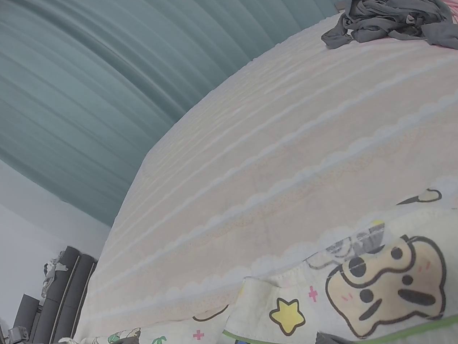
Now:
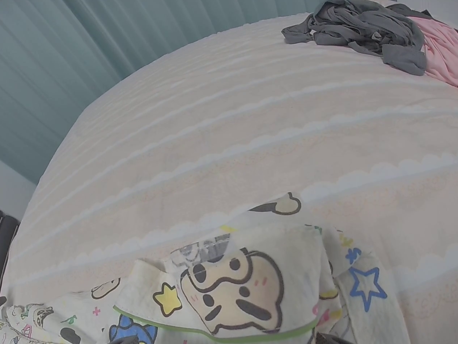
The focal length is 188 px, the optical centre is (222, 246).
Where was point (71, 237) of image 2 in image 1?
[156, 271]
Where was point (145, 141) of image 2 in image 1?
[224, 168]
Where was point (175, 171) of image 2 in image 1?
[271, 191]
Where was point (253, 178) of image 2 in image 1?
[370, 184]
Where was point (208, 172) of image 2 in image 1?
[312, 185]
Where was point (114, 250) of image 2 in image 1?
[214, 282]
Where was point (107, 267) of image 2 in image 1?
[208, 301]
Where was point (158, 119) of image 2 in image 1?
[231, 145]
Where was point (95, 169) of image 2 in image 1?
[173, 203]
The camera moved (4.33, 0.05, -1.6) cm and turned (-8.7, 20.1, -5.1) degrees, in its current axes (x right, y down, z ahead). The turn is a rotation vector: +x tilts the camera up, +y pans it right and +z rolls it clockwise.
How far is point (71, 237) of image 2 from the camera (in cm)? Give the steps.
Match in image 1: (156, 271)
Lens distortion: too large to triangulate
Depth: about 23.5 cm
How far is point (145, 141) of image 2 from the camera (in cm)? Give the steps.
Match in image 1: (224, 168)
Lens distortion: too large to triangulate
Depth: about 25.5 cm
